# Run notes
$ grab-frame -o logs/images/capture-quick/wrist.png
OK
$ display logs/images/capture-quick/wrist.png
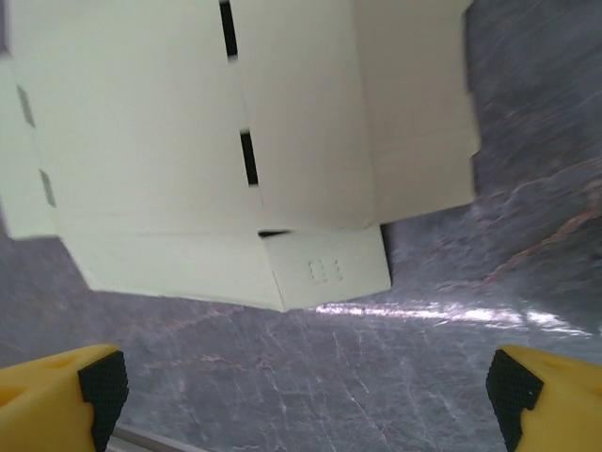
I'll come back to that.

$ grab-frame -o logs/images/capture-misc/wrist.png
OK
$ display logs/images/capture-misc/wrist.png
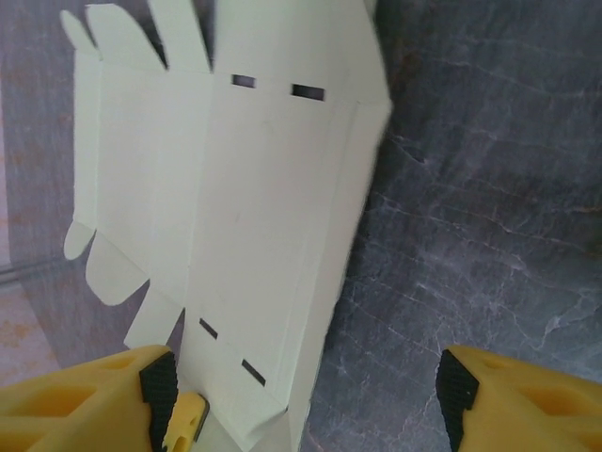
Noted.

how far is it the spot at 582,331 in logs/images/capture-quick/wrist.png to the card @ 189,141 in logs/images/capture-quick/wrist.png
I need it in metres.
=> 0.156 m
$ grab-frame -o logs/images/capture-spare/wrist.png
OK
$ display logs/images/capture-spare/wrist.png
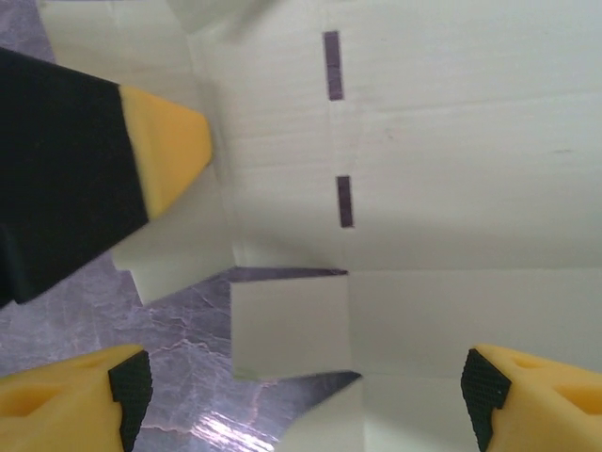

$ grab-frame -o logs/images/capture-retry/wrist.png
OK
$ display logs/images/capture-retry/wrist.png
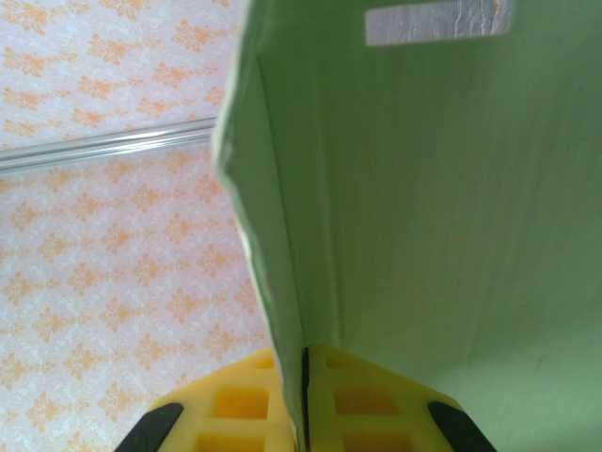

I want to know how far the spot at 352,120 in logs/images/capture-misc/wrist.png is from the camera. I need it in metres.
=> 0.149 m
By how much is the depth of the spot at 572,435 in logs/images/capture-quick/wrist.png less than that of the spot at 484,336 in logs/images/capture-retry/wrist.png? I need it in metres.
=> 0.026 m
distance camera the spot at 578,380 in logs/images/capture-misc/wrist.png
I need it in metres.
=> 0.069 m
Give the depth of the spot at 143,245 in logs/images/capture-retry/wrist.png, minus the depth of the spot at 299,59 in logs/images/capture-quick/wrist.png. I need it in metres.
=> 0.564 m
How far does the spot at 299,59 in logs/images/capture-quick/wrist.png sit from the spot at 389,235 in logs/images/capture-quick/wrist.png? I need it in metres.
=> 0.072 m
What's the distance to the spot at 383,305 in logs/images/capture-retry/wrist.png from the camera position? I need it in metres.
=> 0.085 m
